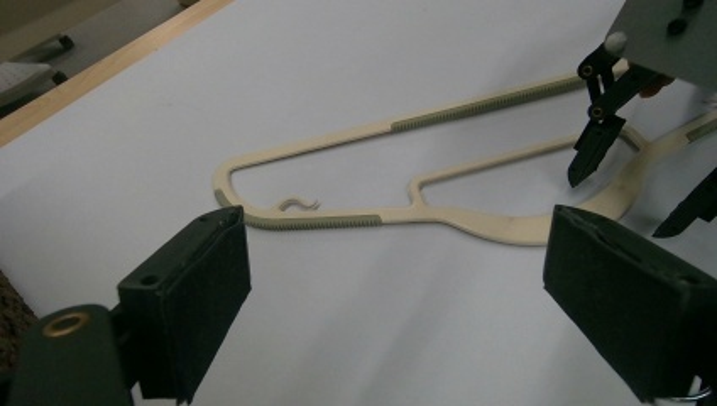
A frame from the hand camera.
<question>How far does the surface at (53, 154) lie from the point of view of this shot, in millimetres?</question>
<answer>The camera is 308 millimetres from the surface at (53, 154).</answer>
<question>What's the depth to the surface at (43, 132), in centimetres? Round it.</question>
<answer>33 centimetres, roughly.</answer>
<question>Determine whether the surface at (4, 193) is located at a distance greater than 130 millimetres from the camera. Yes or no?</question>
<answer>yes</answer>
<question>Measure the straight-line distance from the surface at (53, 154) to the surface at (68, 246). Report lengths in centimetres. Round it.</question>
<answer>11 centimetres or so.</answer>
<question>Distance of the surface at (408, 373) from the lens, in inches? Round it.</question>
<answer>Approximately 7 inches.</answer>
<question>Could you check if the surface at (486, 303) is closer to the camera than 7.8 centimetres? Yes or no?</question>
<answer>no</answer>
